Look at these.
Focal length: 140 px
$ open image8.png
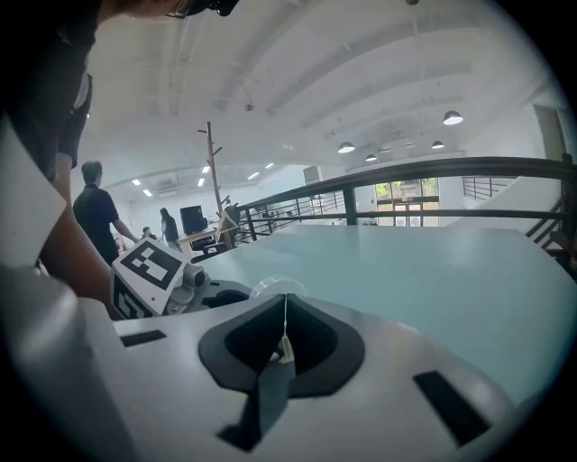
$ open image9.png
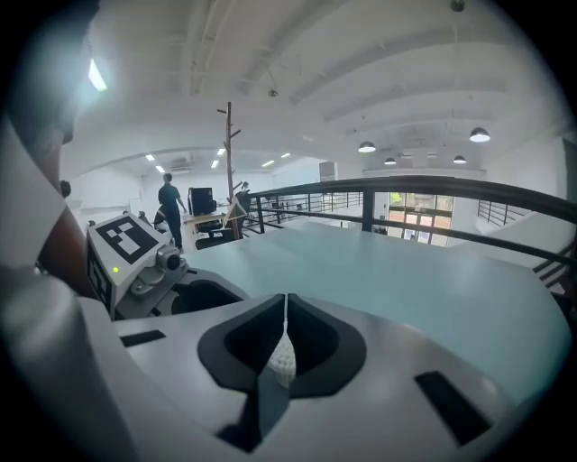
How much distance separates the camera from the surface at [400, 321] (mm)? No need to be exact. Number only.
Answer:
172
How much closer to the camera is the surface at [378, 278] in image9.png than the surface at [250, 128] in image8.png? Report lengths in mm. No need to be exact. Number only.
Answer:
3143
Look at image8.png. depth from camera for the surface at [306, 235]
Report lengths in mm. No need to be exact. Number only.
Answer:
700
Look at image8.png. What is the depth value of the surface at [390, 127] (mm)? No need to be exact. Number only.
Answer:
3532
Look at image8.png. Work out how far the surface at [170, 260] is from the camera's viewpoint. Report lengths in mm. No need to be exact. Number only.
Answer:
132
